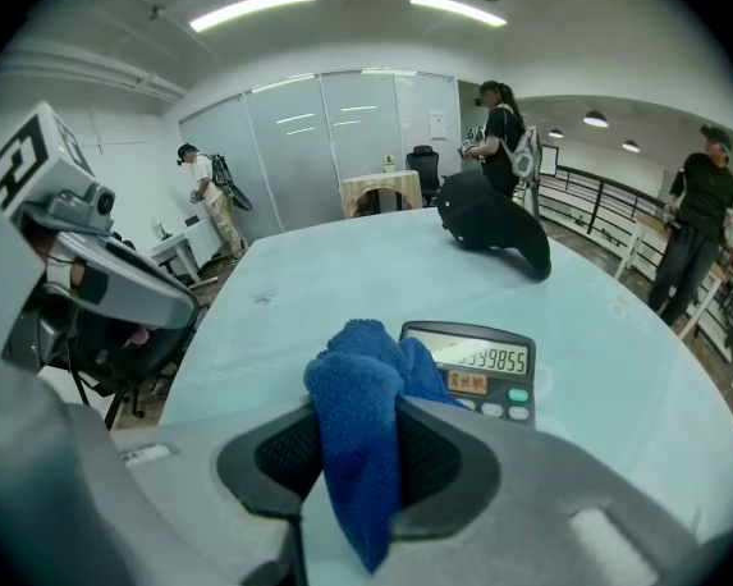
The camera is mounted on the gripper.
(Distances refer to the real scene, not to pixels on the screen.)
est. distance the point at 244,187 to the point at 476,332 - 3.36 m
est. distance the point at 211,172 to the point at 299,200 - 1.31 m
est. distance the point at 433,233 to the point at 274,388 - 0.43 m
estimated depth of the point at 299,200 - 2.71 m
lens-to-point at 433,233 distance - 0.43 m
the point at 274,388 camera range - 0.17 m
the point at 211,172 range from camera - 1.62 m
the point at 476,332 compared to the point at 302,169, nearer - The point at 476,332
